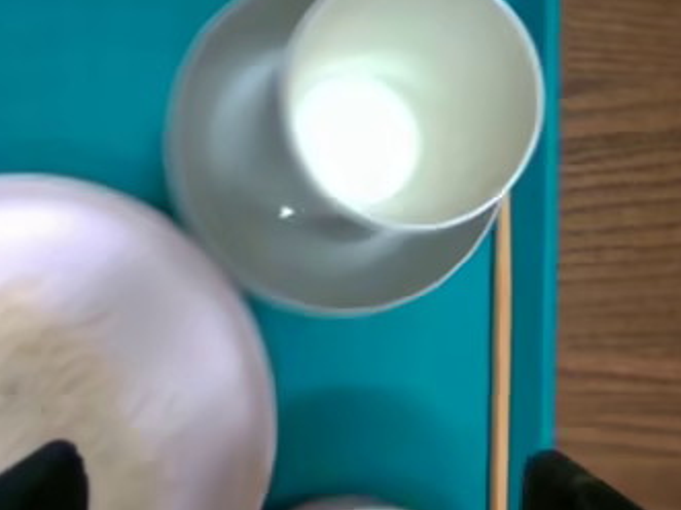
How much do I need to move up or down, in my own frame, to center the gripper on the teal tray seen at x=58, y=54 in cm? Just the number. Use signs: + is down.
-2.2
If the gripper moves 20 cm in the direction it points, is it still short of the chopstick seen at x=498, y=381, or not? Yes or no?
No
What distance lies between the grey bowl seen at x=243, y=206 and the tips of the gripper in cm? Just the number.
17.8
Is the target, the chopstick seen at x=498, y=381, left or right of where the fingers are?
right
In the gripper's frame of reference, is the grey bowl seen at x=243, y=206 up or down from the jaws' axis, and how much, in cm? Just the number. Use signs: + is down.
3.3
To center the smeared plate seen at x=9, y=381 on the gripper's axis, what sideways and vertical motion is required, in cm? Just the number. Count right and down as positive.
-11.5, 9.0
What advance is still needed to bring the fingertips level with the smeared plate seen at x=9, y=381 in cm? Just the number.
13.5
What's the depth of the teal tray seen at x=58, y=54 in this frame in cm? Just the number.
26.6
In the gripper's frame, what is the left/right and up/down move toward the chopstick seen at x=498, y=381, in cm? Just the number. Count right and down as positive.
8.2, 10.7
